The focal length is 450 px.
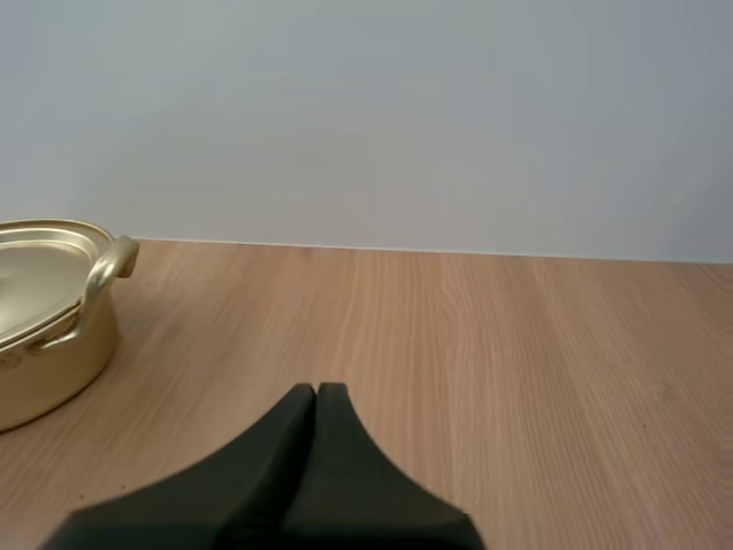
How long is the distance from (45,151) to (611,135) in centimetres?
50.2

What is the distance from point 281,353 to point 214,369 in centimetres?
4.6

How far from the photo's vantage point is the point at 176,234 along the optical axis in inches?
17.69

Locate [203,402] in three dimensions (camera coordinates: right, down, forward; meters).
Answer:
(-0.105, 0.078, 0.281)

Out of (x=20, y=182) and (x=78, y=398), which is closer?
(x=78, y=398)

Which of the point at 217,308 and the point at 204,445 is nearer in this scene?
the point at 204,445

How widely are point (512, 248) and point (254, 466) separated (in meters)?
0.391

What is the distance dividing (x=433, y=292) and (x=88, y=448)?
0.264 m

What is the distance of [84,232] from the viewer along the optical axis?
32.2 cm

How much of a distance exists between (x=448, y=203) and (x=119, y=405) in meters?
0.300

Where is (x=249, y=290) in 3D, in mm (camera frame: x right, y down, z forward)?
(-103, 9, 380)

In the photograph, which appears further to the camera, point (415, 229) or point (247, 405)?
point (415, 229)

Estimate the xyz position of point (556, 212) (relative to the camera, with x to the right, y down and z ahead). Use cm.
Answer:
(16.8, -6.0, 39.8)

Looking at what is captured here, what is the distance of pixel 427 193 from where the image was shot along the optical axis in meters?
0.399

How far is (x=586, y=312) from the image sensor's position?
354mm

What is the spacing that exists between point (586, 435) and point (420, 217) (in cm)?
23.0

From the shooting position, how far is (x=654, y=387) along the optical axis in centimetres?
28.9

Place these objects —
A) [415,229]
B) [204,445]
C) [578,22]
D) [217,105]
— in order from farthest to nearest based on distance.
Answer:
1. [415,229]
2. [217,105]
3. [578,22]
4. [204,445]

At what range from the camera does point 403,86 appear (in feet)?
1.148

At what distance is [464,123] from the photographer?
1.186ft

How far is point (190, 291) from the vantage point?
379mm

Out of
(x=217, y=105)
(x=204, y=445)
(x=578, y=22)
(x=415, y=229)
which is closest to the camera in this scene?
(x=204, y=445)

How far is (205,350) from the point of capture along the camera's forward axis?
1.051 ft
